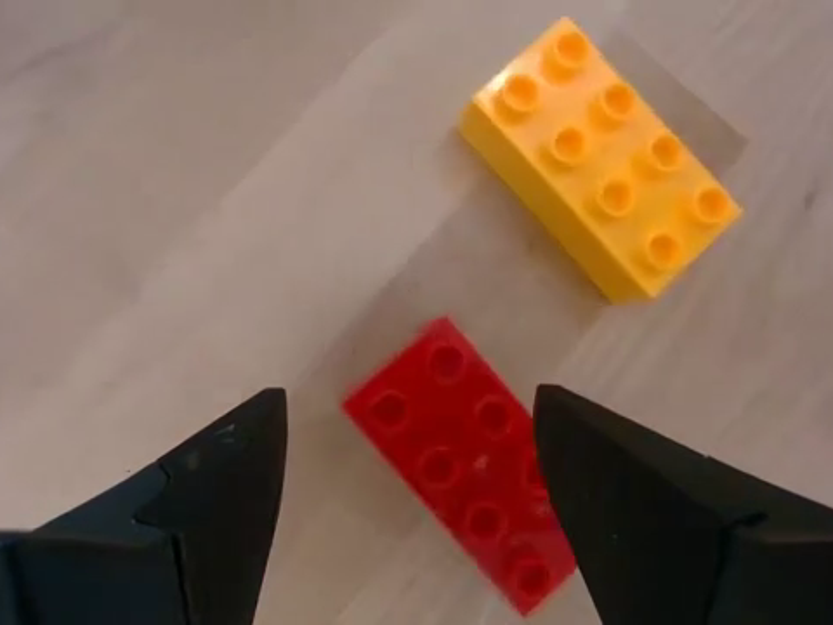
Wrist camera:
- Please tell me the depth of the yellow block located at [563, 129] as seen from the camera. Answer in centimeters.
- 12.7 centimeters.
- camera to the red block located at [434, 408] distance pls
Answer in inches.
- 4.9 inches.
